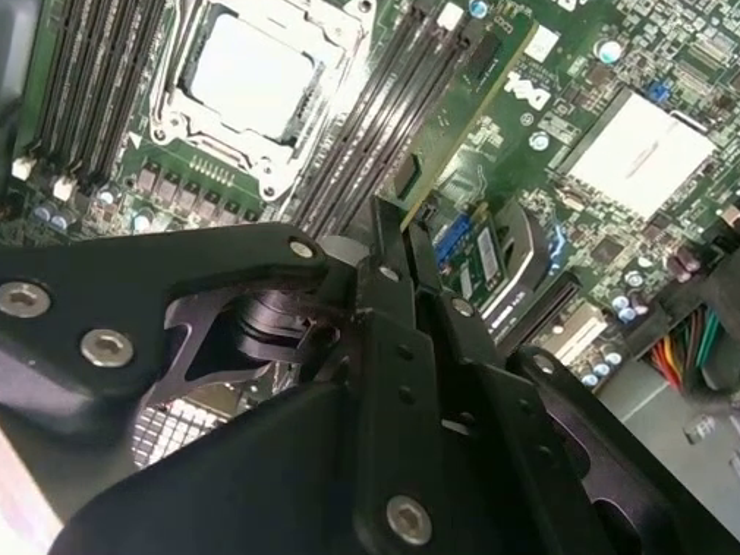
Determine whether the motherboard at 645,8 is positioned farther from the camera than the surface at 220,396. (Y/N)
N

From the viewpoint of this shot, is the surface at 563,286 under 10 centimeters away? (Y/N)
N

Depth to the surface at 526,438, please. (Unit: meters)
~0.086 meters

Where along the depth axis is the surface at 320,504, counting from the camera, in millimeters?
~69 millimeters

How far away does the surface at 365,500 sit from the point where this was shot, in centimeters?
~6.3 centimeters

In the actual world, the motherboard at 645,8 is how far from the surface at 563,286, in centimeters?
~12.6 centimeters

